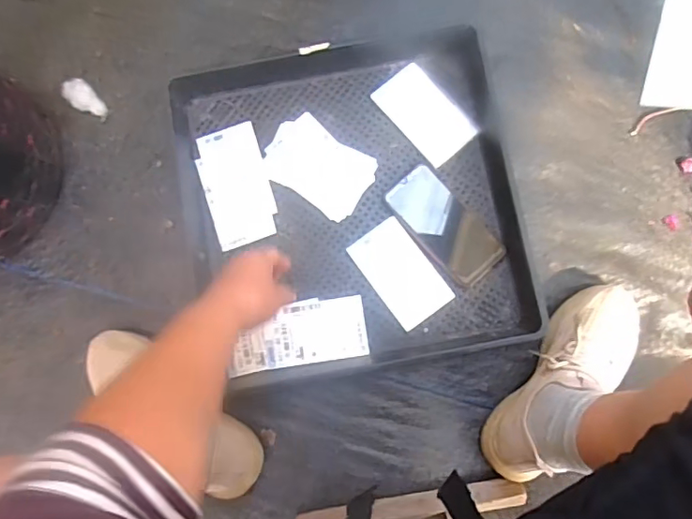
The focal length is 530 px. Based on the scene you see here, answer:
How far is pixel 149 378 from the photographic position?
1.109 ft

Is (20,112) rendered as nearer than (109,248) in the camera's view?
Yes

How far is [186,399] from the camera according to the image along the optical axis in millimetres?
348

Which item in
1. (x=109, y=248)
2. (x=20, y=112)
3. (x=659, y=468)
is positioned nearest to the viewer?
(x=659, y=468)

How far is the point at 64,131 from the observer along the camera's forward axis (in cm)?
72.3

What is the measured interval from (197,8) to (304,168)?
279 millimetres

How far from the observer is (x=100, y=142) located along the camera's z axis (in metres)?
0.725

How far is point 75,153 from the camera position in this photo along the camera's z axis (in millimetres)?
723

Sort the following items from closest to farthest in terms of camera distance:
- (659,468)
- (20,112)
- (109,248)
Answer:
(659,468) < (20,112) < (109,248)

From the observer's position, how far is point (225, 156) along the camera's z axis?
2.317ft

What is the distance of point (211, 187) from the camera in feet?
2.305

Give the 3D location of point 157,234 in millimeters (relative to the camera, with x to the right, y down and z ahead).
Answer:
(-252, -33, 709)

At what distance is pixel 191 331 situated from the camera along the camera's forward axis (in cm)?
38.9

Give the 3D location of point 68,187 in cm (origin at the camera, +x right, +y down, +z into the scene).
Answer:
(-37.7, -9.8, 72.2)

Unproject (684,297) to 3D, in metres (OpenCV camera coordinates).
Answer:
(0.431, 0.048, 0.677)

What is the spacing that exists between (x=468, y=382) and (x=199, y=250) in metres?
0.384

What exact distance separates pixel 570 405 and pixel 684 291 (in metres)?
0.271

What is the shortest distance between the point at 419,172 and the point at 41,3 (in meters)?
0.583

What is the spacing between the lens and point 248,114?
0.714 metres

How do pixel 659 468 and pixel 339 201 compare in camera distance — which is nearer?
pixel 659 468

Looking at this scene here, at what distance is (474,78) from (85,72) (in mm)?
526

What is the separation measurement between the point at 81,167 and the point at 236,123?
0.221 metres

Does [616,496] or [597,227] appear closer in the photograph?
[616,496]
